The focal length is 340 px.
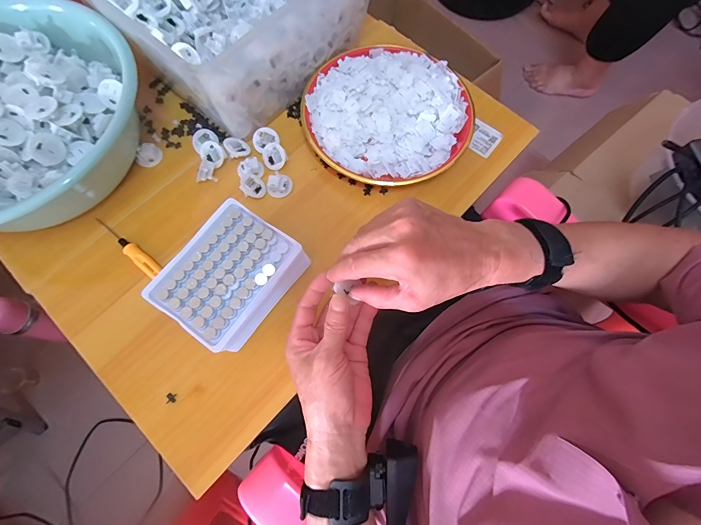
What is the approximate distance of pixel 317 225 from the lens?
16.73 inches

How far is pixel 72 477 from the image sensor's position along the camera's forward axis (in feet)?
2.438

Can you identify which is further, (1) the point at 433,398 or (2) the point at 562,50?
(2) the point at 562,50

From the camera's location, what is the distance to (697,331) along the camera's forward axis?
252mm

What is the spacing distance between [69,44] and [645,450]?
645 millimetres

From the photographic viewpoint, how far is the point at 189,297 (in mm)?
325

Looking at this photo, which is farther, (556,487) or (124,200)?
(124,200)

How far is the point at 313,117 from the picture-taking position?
0.437 m

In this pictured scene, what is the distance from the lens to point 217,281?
1.085 ft

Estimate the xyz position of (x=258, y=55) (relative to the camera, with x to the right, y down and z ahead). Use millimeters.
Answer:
(-102, -228, 377)

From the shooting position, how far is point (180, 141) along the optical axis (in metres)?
0.444

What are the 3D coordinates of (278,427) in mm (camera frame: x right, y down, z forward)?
(-82, 186, 387)

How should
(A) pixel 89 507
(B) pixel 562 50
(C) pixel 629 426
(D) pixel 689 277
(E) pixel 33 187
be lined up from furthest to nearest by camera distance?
(B) pixel 562 50 > (A) pixel 89 507 > (E) pixel 33 187 > (D) pixel 689 277 > (C) pixel 629 426

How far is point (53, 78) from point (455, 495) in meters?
0.557

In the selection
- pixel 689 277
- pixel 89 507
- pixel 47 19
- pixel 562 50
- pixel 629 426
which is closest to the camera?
pixel 629 426

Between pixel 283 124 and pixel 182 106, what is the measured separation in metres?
0.137

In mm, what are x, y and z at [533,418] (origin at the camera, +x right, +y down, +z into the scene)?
(139, 119, 260)

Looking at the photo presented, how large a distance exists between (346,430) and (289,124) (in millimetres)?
376

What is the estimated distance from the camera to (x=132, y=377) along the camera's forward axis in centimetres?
35.8

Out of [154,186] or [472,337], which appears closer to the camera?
[472,337]

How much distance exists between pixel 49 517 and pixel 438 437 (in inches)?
34.25

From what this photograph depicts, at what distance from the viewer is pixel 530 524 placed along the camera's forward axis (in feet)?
0.705

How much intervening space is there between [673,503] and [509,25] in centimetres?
137.6
